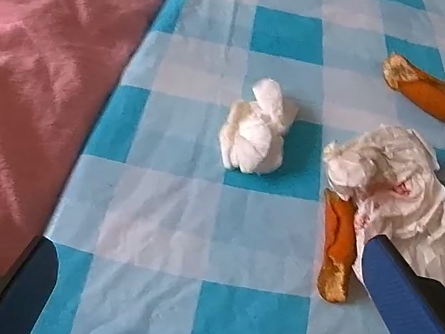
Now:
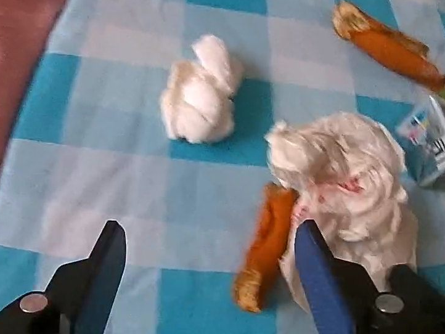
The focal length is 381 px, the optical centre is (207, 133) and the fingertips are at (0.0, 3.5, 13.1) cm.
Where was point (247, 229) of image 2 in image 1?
[288, 251]
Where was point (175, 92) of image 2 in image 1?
[233, 127]
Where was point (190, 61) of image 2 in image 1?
[248, 101]
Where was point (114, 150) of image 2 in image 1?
[174, 173]
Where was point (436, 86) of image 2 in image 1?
out of view
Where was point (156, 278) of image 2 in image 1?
[197, 289]
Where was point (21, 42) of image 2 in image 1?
[98, 72]
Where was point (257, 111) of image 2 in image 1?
[306, 149]
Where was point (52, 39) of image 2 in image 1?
[126, 73]
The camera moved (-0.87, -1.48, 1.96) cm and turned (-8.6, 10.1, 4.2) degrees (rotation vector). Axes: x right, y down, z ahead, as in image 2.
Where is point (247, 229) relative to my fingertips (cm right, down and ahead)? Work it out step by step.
In image 1: (288, 251)
Lens distortion: too large to triangulate
Depth by eye ≈ 17.9 cm
Right of the camera = (x − centre x) × depth / focal length = (247 − 207) × 17.9 / 381 = 1.9 cm
Down from the camera = (y − centre y) × depth / focal length = (229 − 133) × 17.9 / 381 = 4.5 cm
From the fingertips = (right, down, depth) − fingertips = (1.9, 4.5, 17.9) − (0.0, 3.5, 13.1) = (1.9, 1.0, 4.8) cm
Between the fingers? no
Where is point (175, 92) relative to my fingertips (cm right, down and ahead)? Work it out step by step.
In image 1: (233, 127)
Lens distortion: small
Without the rotation = (233, 127) rotated by (8.6, -10.1, -4.2) degrees = (163, 70)
Shift in y = 70 − 92 = -22 px
Pixels from centre = 70 − 133 = -63 px
Depth = (focal length × move down − pixels from centre × move ahead) / shift = (381 × (-1.48) − (-63) × 1.96) / (-22) = (-563.88 − (-123.48)) / (-22) = -440.4 / (-22) = 20.0 cm
Right of the camera = (x − centre x) × depth / focal length = (175 − 207) × 20.0 / 381 = -1.7 cm
Down from the camera = (y − centre y) × depth / focal length = (92 − 133) × 20.0 / 381 = -2.2 cm
From the fingertips = (right, down, depth) − fingertips = (-1.7, -2.2, 20.0) − (0.0, 3.5, 13.1) = (-1.7, -5.7, 6.9) cm
Between the fingers? no
